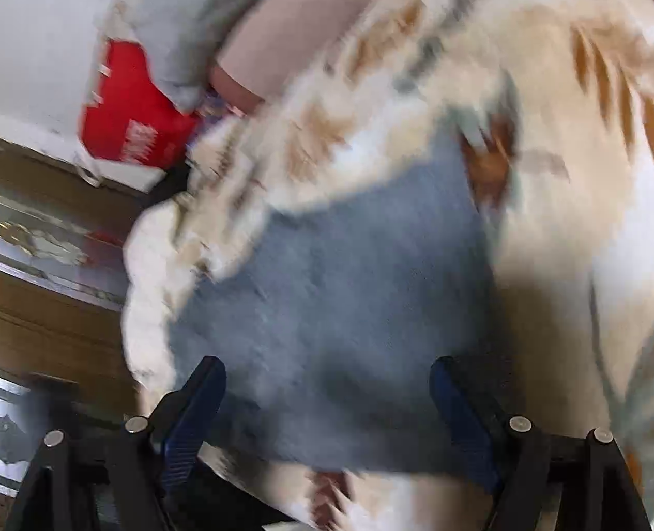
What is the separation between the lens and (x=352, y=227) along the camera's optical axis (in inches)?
8.49

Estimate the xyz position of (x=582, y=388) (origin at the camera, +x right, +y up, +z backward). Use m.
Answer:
(0.107, -0.051, -0.094)

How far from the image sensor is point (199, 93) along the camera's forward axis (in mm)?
657

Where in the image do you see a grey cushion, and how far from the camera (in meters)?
[195, 12], 0.454 meters

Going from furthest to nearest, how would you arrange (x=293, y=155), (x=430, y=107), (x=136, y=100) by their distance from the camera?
(x=136, y=100) → (x=293, y=155) → (x=430, y=107)

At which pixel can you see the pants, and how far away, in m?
(330, 300), 0.213 m

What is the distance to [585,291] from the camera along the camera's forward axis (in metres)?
0.11

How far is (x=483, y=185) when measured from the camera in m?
0.17

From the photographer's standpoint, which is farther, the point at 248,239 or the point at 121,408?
the point at 121,408

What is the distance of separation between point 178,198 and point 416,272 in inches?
27.40

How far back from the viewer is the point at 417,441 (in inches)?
5.55

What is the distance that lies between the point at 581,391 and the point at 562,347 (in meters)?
0.02

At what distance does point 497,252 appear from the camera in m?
0.15

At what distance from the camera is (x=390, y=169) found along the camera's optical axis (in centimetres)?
23.4

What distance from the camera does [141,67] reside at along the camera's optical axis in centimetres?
60.9

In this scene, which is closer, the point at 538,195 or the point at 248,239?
the point at 538,195

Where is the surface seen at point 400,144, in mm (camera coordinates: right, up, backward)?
(57, 94, -232)

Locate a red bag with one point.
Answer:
(128, 114)

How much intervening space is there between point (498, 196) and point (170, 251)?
0.68 meters
